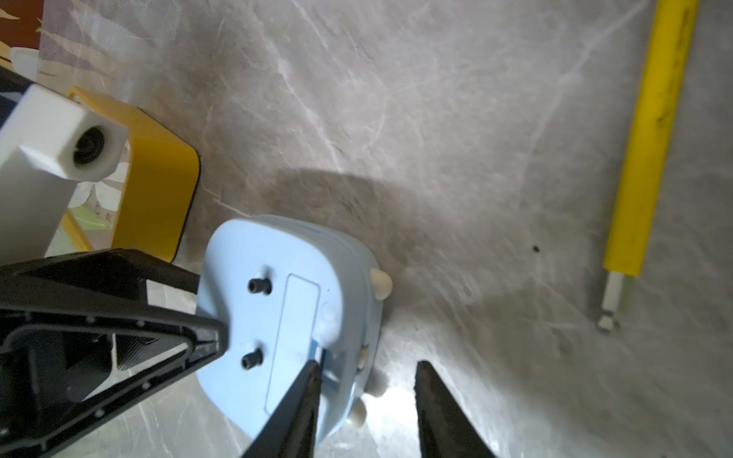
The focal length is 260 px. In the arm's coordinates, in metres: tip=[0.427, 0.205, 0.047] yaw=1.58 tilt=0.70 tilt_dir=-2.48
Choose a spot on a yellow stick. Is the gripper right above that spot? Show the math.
Yellow stick: pixel (650, 134)
Spot straight below the gripper: (398, 344)
Gap right in the picture ≈ 0.089 m
Gap up in the picture ≈ 0.077 m
Picture right, in the arm's axes = (cos(yaw), sin(yaw)) = (cos(1.58), sin(1.58)) = (-0.009, 1.000)
Picture up, in the arm's axes = (-sin(yaw), cos(yaw)) = (-1.000, -0.009)
Move = gap right * picture right + gap up * picture up = 0.089 * (-0.009, 1.000) + 0.077 * (-1.000, -0.009) = (-0.078, 0.088) m
New position = tip + move = (0.427, 0.205) + (-0.078, 0.088) = (0.349, 0.293) m
Length of the move = sqrt((-0.078)^2 + 0.088^2) = 0.118 m
Lined up (within 0.02 m)? 0.118 >= 0.02, so no
